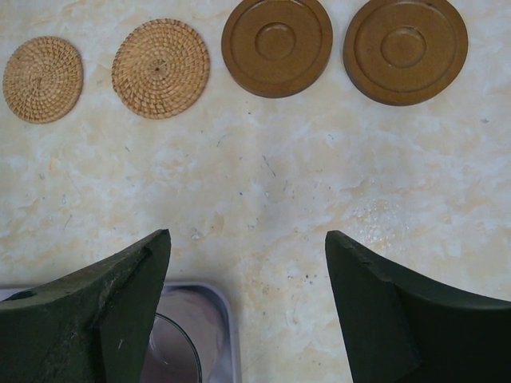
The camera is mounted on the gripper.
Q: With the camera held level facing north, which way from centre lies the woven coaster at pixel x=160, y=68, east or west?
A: west
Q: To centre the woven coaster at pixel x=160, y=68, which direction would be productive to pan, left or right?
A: left
